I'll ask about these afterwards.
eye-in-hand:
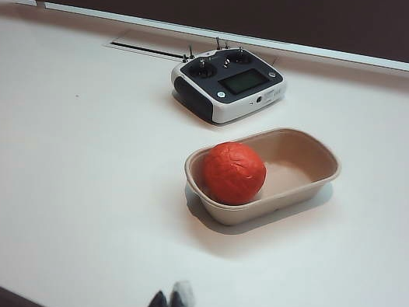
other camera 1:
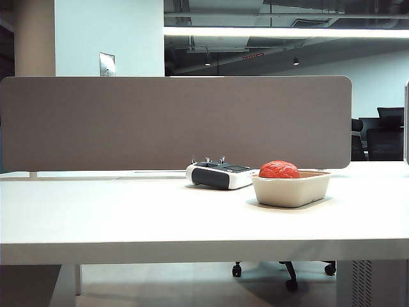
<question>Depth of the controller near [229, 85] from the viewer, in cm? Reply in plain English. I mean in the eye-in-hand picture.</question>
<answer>That's 58 cm.</answer>
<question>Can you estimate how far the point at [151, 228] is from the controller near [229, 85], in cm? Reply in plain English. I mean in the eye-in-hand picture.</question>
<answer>I'd say 29 cm.</answer>
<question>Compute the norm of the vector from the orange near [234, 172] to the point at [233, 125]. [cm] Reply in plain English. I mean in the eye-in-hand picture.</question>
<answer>Looks like 20 cm.</answer>
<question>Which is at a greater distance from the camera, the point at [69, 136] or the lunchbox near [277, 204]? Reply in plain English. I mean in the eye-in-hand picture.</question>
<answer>The point at [69, 136], it's more distant.</answer>
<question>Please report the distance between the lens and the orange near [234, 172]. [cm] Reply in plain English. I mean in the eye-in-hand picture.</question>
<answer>Roughly 39 cm from the viewpoint.</answer>
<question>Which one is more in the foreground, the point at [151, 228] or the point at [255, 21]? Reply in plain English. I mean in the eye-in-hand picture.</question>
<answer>Going with the point at [151, 228].</answer>
